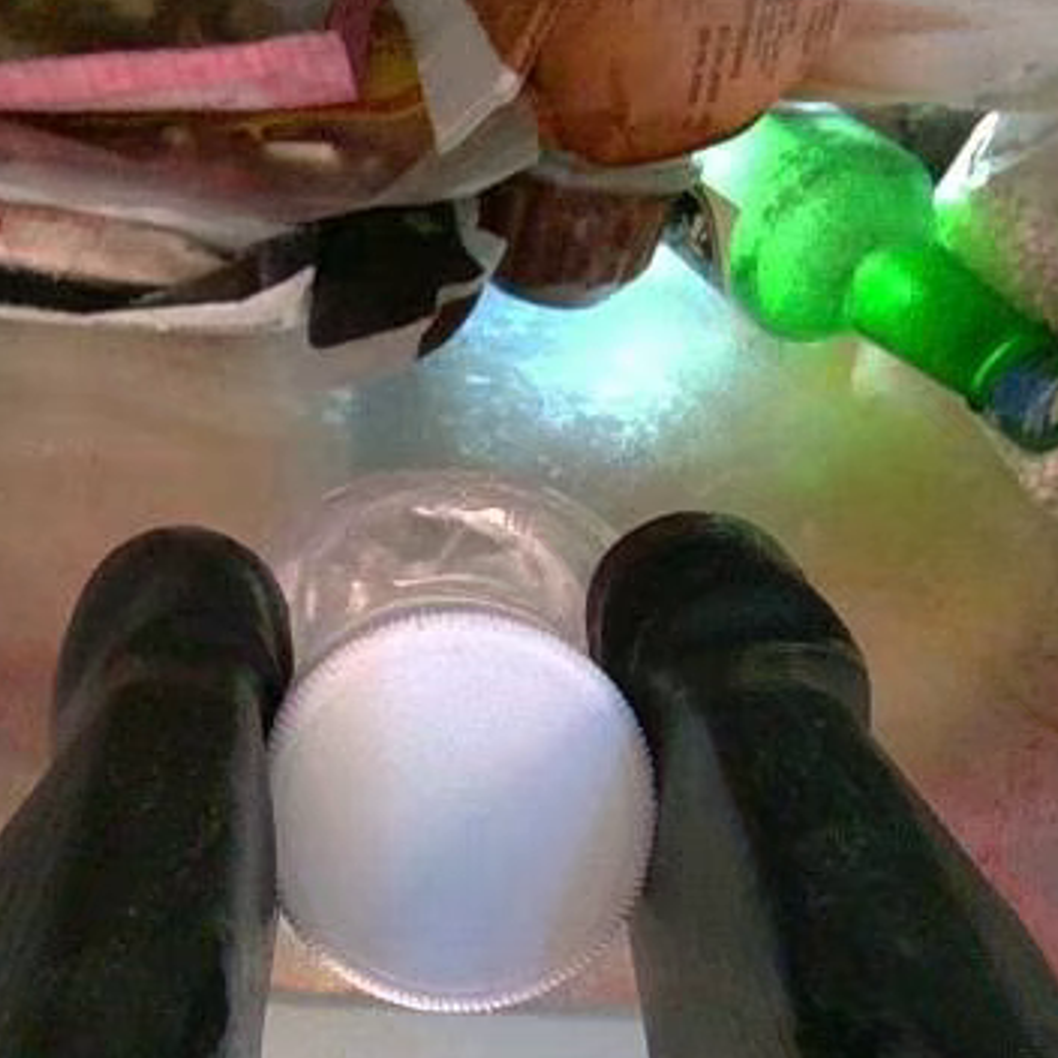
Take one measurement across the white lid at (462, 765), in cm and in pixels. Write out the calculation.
True size ≈ 2.7 cm
Opposite edges: (462, 611), (462, 1008)
Size in the image = 1008 - 611 = 397 px
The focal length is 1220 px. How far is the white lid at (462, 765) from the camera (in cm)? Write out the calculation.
Depth = focal length · true size / size in the image = 1220 · 2.7 / 397 = 8.3 cm
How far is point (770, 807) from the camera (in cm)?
6.9
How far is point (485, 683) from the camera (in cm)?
8.4
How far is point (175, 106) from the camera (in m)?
0.293
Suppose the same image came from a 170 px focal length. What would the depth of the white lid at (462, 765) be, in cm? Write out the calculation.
Depth = focal length · true size / size in the image = 170 · 2.7 / 397 = 1.2 cm
